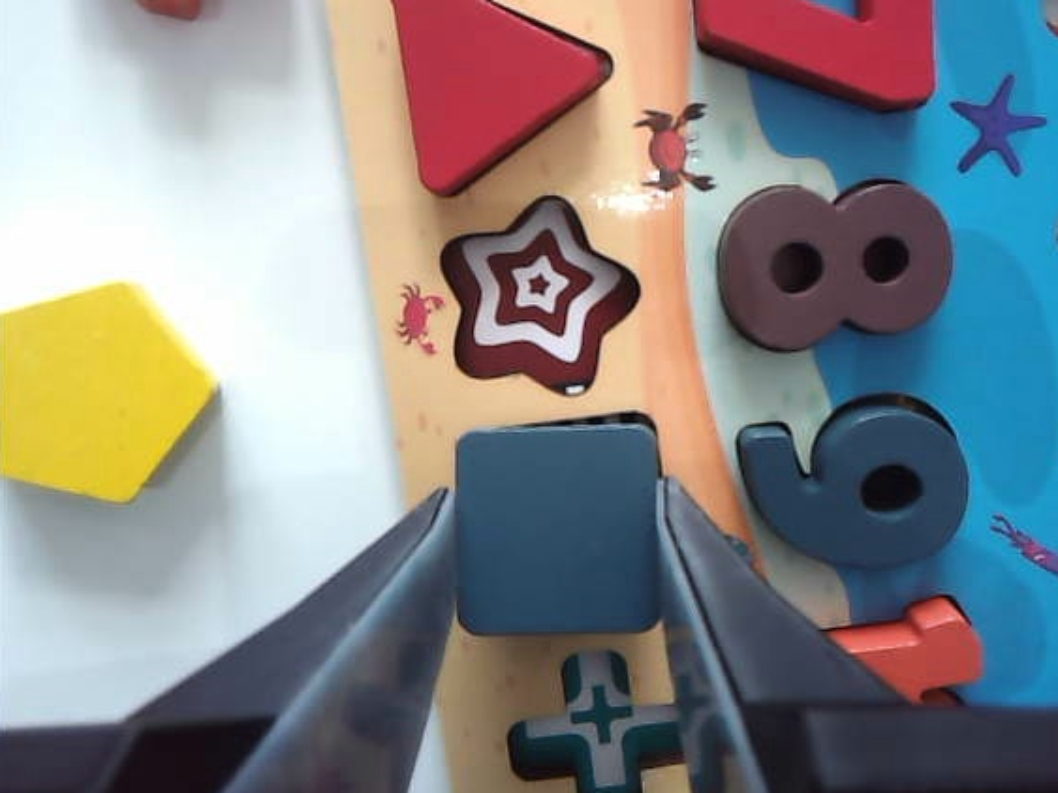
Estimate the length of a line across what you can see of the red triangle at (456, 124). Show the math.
Real size ≈ 3.1 cm
Opposite edges: (428, 188), (508, 8)
Apparent size = √((508 - 428)² + (188 - 8)²) = 197 px
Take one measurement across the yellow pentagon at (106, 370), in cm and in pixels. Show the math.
Real size ≈ 3.3 cm
Opposite edges: (106, 284), (106, 500)
Apparent size = 500 - 284 = 216 px
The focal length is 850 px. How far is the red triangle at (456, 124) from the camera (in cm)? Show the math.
Depth = focal length · real size / apparent size = 850 · 3.1 / 197 = 13.4 cm
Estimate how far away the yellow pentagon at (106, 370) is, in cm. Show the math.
Depth = focal length · real size / apparent size = 850 · 3.3 / 216 = 13.0 cm
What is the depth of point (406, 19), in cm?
13.7
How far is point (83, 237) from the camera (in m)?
0.140
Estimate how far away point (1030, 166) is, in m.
0.147
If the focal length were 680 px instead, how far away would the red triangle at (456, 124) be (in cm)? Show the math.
Depth = focal length · real size / apparent size = 680 · 3.1 / 197 = 10.7 cm
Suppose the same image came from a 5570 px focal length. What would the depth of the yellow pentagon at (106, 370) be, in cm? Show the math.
Depth = focal length · real size / apparent size = 5570 · 3.3 / 216 = 85.1 cm
